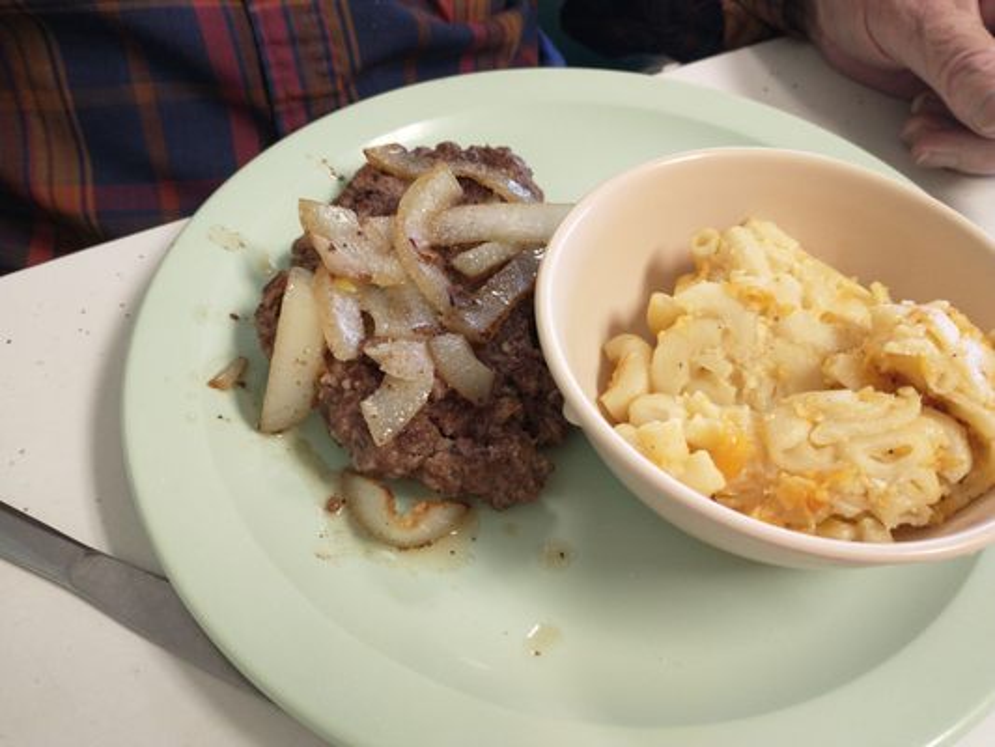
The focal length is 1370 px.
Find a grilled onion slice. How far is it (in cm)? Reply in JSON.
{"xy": [462, 169], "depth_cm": 42.9}
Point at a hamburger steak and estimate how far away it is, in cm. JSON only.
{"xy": [447, 417], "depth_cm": 39.1}
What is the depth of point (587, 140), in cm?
48.4
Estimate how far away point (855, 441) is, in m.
0.349
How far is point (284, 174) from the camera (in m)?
0.449
